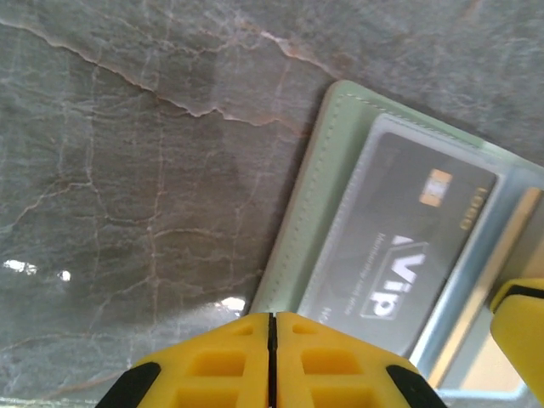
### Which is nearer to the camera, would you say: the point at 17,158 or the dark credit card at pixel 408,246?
point at 17,158

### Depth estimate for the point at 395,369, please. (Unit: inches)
2.5

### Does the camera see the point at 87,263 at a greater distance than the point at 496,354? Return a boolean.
False

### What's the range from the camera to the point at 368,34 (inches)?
3.5

